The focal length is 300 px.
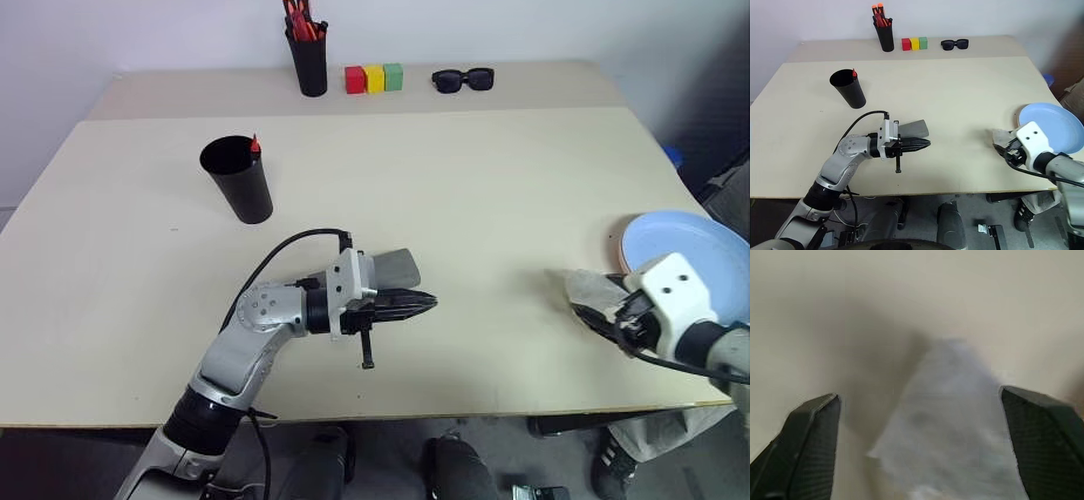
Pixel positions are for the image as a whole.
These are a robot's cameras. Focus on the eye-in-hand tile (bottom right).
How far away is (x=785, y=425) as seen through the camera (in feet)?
0.228

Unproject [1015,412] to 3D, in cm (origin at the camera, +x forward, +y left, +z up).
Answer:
(9.5, -3.0, -1.2)

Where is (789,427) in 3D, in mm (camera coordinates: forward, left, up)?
(68, 30, -12)

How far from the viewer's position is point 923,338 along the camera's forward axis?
0.179 metres

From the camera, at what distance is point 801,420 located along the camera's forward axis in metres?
0.071

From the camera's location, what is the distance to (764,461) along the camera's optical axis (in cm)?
6.1

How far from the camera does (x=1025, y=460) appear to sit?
86 mm

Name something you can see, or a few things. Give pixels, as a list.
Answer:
- crumpled white tissue (954, 428)

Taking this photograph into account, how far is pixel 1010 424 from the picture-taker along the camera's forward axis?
9.8 cm

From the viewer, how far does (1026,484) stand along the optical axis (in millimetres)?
86

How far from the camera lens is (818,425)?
0.074 metres
